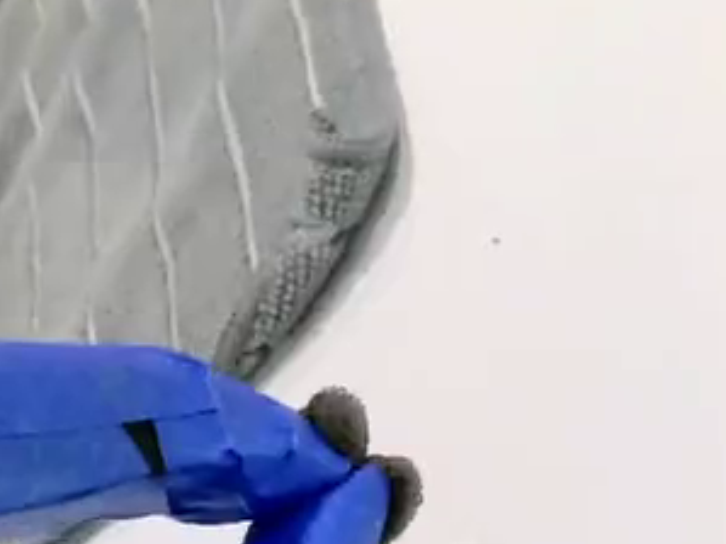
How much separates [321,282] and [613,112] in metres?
0.069

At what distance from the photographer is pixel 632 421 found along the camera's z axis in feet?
0.519

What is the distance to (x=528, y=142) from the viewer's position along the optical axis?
198mm

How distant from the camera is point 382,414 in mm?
198

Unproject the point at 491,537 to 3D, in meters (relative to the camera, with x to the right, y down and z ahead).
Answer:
(0.020, 0.042, 0.169)

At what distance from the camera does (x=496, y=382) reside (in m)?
0.181

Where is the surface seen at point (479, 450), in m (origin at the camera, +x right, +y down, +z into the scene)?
(0.019, 0.029, 0.178)

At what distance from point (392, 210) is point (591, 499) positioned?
80mm

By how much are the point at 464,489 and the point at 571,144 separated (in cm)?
6.2

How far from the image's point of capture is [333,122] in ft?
0.769

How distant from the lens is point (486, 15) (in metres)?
0.220

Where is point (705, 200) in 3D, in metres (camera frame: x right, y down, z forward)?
(0.052, -0.011, 0.165)

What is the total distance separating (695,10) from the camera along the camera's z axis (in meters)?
0.181

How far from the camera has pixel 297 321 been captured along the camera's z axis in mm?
225

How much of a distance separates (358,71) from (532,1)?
4.3 cm

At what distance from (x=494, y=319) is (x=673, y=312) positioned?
1.40 inches

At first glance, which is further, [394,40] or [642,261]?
[394,40]

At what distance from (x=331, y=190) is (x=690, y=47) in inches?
3.11

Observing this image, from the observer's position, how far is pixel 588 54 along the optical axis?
0.195 m
